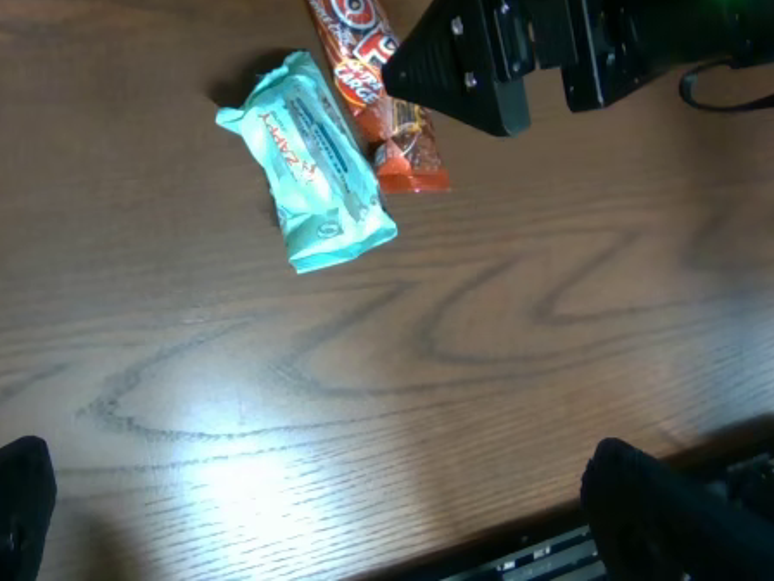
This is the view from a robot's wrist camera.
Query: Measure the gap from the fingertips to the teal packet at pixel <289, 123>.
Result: 236 mm away.
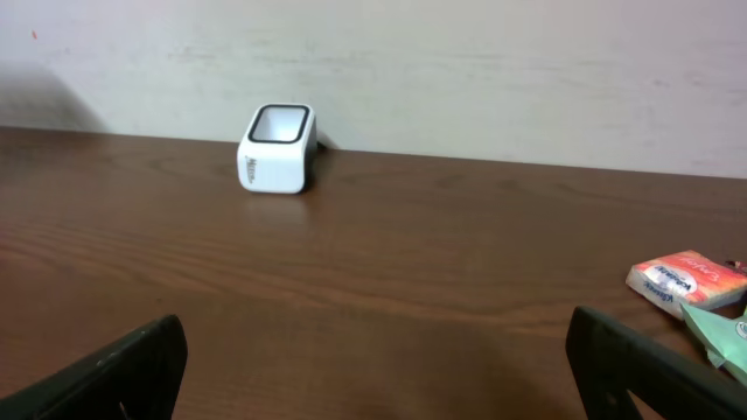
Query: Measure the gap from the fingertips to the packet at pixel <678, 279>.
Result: 371 mm away.
